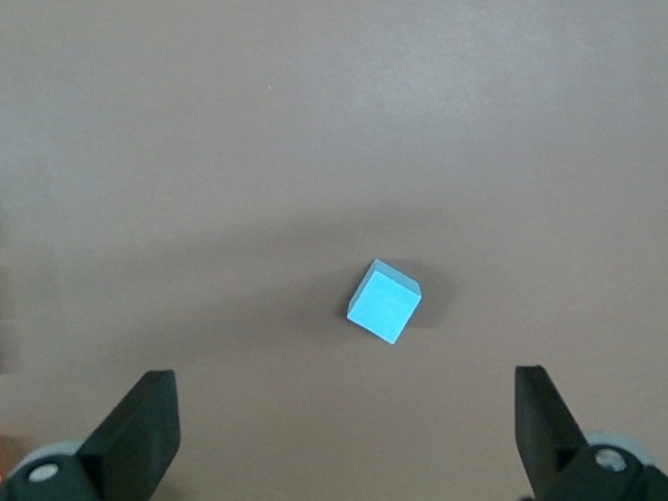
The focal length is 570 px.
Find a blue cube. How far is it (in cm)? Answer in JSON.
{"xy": [386, 300], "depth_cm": 61.2}
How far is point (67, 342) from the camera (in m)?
0.666
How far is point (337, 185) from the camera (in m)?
0.661
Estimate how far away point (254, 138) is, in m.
0.656
